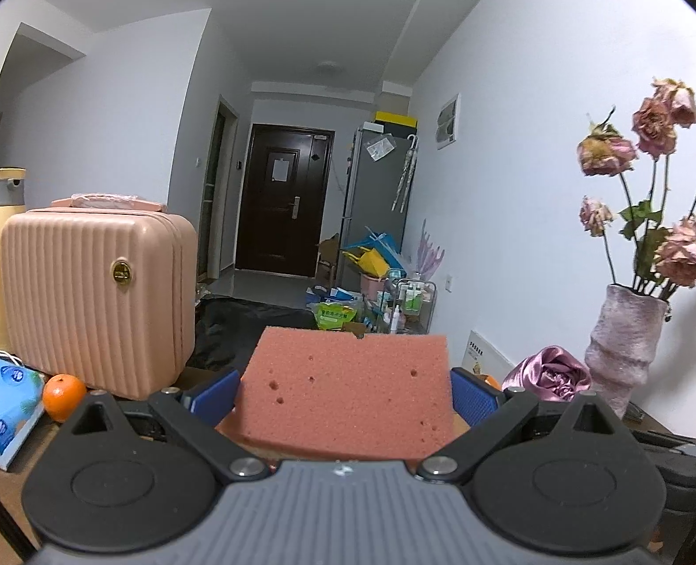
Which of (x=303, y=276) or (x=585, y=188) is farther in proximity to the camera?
(x=303, y=276)

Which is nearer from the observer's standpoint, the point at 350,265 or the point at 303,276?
the point at 350,265

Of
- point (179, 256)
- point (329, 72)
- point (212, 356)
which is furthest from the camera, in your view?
point (329, 72)

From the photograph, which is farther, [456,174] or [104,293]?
[456,174]

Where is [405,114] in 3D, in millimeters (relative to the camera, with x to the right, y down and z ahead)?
(632, -1856, 3265)

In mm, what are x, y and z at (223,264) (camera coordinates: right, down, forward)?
(-1632, -244, 4144)

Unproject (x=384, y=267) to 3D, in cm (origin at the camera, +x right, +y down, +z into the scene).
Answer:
(28.0, -11.9, 252.2)

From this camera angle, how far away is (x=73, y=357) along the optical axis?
30.8 centimetres

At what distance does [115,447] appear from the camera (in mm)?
53

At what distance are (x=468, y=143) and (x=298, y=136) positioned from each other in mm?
3240

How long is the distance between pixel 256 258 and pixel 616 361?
4.646 meters

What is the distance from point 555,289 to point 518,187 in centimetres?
47.6

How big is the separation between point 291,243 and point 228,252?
0.896 m

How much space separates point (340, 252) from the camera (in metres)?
2.924

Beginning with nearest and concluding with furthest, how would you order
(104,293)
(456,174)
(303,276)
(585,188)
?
(104,293) < (585,188) < (456,174) < (303,276)

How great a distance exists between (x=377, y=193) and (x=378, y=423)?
287.1 centimetres

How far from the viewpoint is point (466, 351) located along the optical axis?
1.435 m

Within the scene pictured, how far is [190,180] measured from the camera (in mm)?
2654

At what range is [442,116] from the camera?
2.049 meters

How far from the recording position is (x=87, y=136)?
6.598 feet

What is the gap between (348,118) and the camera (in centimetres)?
427.6

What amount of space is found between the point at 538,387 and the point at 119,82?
3294mm

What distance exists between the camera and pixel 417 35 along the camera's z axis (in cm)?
210.4
